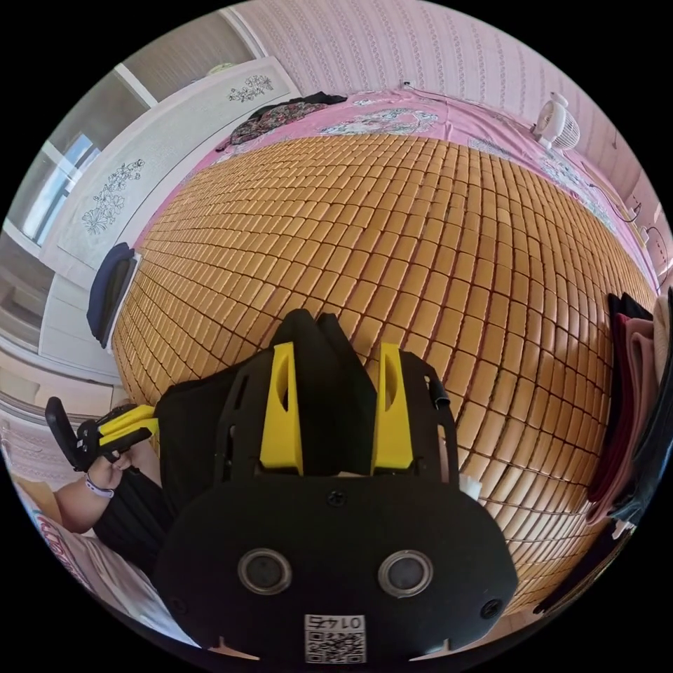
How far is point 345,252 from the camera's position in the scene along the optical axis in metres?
0.220

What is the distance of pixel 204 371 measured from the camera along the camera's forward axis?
222 mm

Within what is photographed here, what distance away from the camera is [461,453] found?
0.130 metres

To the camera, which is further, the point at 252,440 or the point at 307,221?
the point at 307,221

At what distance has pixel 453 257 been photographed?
0.183 metres

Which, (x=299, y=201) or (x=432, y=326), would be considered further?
(x=299, y=201)

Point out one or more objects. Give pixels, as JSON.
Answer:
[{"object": "black long sleeve", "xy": [330, 392]}]

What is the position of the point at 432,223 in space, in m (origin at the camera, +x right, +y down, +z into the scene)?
(0.118, -0.147, 0.199)

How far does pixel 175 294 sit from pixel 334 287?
1.010ft

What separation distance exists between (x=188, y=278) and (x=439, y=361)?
405mm

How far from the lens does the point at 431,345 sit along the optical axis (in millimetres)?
166

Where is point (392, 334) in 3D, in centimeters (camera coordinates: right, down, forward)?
(5.2, -0.8, 17.9)

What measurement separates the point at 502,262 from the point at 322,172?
33.0 cm

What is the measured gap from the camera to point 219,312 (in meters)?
0.241

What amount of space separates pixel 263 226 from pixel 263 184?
154mm

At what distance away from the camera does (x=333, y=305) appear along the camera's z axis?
20.5 centimetres

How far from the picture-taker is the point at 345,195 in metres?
0.247

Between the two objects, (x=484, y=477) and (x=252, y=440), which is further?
(x=484, y=477)
